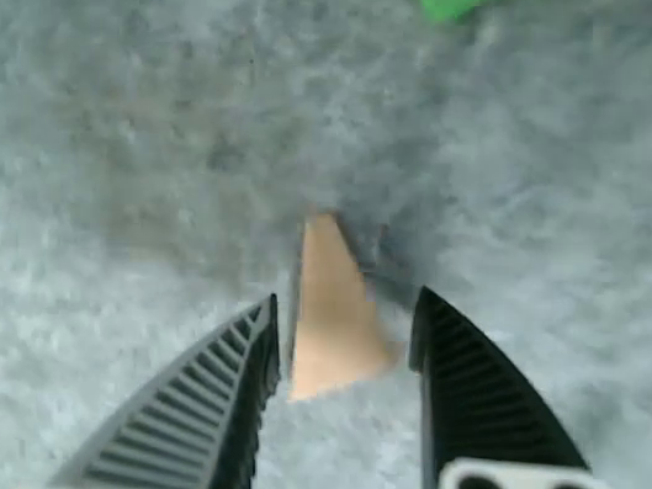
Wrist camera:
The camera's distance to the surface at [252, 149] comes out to 11.6 cm.
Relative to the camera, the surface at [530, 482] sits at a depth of 7.4 cm.
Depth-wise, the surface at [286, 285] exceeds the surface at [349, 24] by 2.4 cm.
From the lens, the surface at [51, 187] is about 12.1 cm away.
